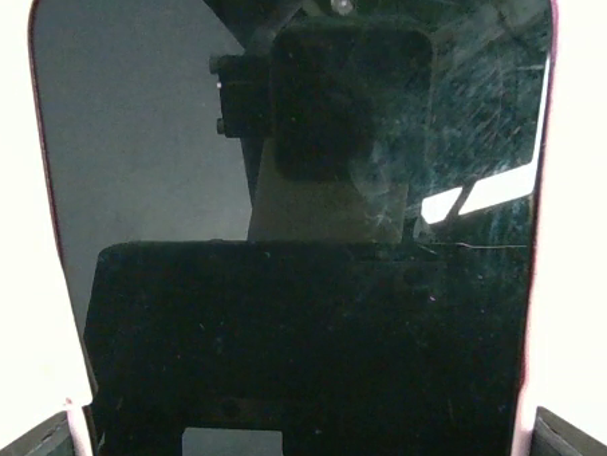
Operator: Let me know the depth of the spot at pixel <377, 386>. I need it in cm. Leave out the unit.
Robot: 8.8
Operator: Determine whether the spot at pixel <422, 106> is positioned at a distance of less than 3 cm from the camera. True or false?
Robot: false
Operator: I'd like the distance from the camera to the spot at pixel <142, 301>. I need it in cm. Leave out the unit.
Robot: 8.5
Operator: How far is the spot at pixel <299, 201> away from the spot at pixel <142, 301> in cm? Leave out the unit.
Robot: 3.1
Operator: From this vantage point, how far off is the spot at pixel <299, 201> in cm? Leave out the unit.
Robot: 8.2
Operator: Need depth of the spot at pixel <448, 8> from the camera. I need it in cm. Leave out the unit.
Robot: 7.2
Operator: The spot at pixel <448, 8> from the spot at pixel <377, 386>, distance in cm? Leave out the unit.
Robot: 5.9
